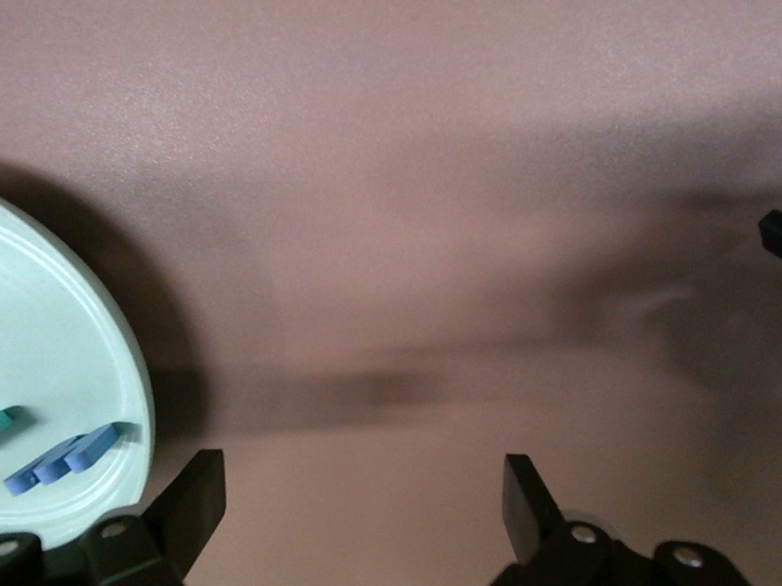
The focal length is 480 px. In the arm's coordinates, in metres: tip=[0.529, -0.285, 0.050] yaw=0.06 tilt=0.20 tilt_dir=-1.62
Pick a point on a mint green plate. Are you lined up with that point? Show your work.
Mint green plate: pixel (71, 363)
Spot straight below the gripper: (375, 397)
Gap right in the image ≈ -0.138 m
Gap up in the image ≈ 0.020 m
Image right, in the arm's axes = (cos(yaw), sin(yaw)) = (cos(0.06), sin(0.06)) = (0.998, 0.060)
Image up, in the arm's axes = (-sin(yaw), cos(yaw)) = (-0.060, 0.998)
Move = gap right * image right + gap up * image up = -0.138 * (0.998, 0.060) + 0.020 * (-0.060, 0.998) = (-0.139, 0.012) m
New position = tip + move = (0.529, -0.285) + (-0.139, 0.012) = (0.390, -0.273) m
Distance to move = sqrt((-0.139)^2 + 0.012^2) = 0.140 m
Lined up (within 0.02 m)? 0.140 >= 0.02, so no
